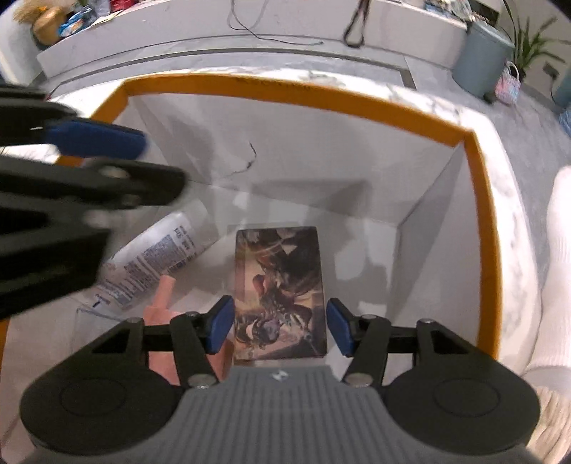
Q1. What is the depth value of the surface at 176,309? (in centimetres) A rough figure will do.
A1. 18 cm

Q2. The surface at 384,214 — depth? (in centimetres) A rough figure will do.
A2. 19 cm

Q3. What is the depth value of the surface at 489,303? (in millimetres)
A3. 73 mm

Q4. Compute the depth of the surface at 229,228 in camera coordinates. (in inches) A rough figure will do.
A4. 8 in

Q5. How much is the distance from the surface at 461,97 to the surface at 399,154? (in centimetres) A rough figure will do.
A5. 131 cm

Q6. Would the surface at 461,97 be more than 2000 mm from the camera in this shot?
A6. No

